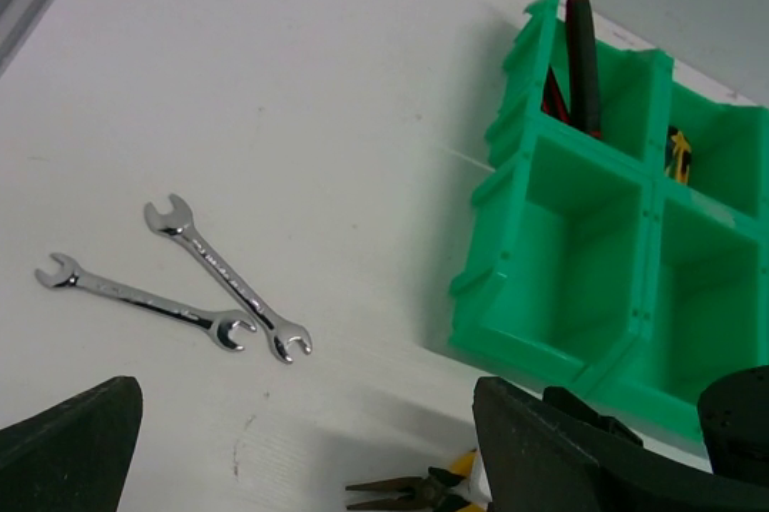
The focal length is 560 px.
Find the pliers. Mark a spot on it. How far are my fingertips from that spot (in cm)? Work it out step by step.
Where the fingertips would meet: pixel (305, 388), depth ≈ 14.9 cm
Pliers: pixel (430, 491), depth ≈ 39.1 cm
Ahead = object depth − fingertip depth = 39.1 − 14.9 = 24.2 cm
Right of the fingertips ≈ 7.8 cm
Down from the fingertips ≈ 9.9 cm
Distance = √(ahead² + right² + down²) = √(24.2² + 7.8² + 9.9²) = 27.3 cm
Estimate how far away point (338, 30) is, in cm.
49.2
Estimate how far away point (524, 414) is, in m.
0.114
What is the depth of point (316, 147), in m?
0.453
